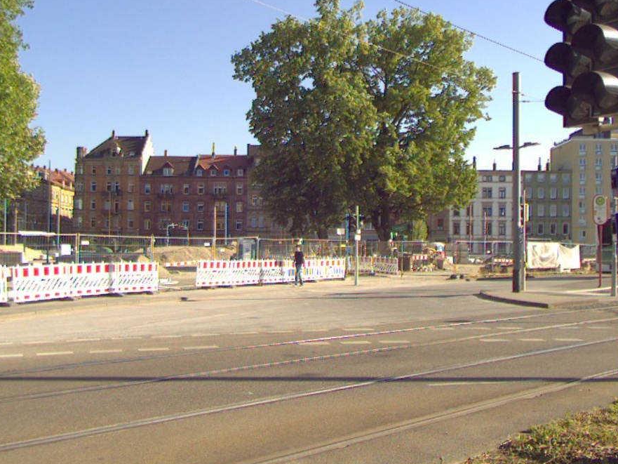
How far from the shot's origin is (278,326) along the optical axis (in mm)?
12471

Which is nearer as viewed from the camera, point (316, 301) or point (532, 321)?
point (532, 321)

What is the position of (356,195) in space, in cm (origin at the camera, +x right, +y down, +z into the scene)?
(366, -275, 5410)

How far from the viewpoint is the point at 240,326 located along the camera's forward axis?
12.4 m

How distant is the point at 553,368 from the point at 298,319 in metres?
5.96

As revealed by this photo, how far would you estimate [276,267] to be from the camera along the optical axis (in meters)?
31.6

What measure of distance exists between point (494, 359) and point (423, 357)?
946 millimetres

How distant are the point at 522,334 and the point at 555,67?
7.90 m

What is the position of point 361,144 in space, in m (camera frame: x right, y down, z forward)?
(4.11, -6.63, 54.96)

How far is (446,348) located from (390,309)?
584 cm

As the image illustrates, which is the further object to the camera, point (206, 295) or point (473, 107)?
point (473, 107)

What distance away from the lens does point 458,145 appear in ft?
188

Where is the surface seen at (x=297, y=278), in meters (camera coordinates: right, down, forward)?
(-0.51, 1.98, 30.59)

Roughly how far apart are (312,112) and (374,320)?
38.4 m

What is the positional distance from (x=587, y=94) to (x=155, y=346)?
7135mm

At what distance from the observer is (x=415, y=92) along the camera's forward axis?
177 ft

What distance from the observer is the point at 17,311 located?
1579 centimetres

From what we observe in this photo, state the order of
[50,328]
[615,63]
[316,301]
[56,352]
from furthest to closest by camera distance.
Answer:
[316,301] → [50,328] → [56,352] → [615,63]

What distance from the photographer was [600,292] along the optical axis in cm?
2253

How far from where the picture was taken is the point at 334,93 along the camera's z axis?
164ft

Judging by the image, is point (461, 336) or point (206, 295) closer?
point (461, 336)

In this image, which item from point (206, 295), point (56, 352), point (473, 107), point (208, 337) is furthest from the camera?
point (473, 107)

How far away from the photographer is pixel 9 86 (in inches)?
1335
